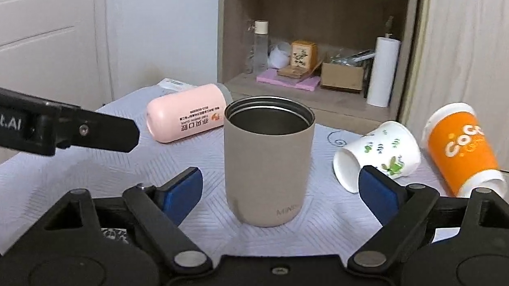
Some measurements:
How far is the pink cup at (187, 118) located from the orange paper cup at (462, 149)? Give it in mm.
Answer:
337 millimetres
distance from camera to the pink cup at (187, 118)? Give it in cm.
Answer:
37.2 centimetres
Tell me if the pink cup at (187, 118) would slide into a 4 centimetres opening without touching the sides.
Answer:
no
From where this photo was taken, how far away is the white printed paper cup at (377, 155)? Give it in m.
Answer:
0.302 metres
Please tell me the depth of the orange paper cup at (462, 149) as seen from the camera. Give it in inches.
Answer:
11.9 inches
